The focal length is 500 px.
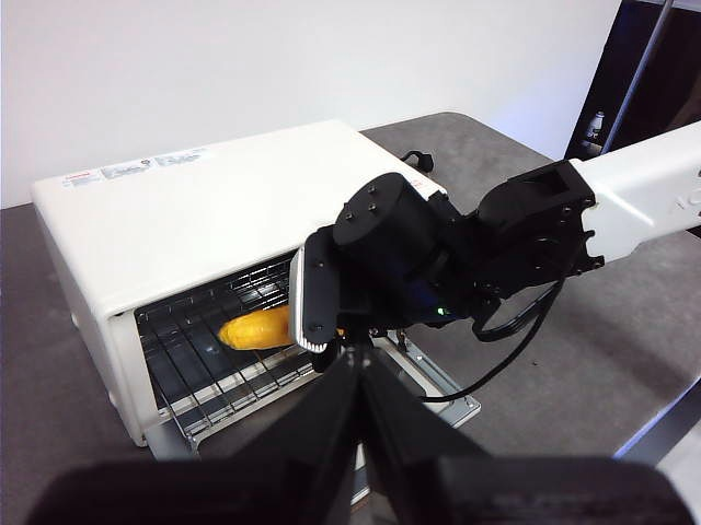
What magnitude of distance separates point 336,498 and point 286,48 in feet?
2.995

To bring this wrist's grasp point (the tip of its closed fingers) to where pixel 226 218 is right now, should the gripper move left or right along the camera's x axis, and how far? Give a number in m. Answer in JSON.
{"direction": "left", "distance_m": 0.120}

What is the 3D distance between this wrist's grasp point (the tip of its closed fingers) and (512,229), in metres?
0.213

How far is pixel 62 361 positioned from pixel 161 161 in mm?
251

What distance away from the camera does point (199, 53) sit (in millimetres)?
804

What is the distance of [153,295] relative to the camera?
367 mm

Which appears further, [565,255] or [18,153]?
[18,153]

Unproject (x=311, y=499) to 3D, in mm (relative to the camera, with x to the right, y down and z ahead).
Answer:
(-7, 33, 70)

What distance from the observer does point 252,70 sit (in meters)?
0.873

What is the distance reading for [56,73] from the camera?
0.699m

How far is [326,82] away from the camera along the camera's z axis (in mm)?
979

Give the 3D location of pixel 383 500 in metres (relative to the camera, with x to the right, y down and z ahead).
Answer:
(0.005, 0.043, 0.091)

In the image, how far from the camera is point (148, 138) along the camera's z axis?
2.727ft

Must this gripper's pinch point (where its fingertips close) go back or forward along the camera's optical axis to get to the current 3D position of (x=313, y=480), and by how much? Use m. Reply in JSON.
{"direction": "back", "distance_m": 0.053}

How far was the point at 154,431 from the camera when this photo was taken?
1.537 feet

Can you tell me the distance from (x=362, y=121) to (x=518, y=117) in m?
0.580

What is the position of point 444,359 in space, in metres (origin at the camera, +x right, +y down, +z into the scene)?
(0.105, 0.119, 0.613)

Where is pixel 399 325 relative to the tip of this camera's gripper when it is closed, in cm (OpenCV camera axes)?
(2.9, 1.6, 24.0)

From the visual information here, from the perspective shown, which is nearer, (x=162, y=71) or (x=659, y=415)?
(x=659, y=415)

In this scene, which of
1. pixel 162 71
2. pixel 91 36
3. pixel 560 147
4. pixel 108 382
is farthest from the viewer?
pixel 560 147

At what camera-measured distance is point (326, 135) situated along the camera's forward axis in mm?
596

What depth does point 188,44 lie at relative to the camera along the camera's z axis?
0.786 meters

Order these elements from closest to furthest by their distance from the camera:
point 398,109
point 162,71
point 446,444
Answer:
point 446,444, point 162,71, point 398,109

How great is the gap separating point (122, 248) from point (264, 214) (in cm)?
12.3

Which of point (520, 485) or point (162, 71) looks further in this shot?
point (162, 71)

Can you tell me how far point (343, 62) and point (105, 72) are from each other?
1.414ft

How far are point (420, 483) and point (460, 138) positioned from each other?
1.109 m
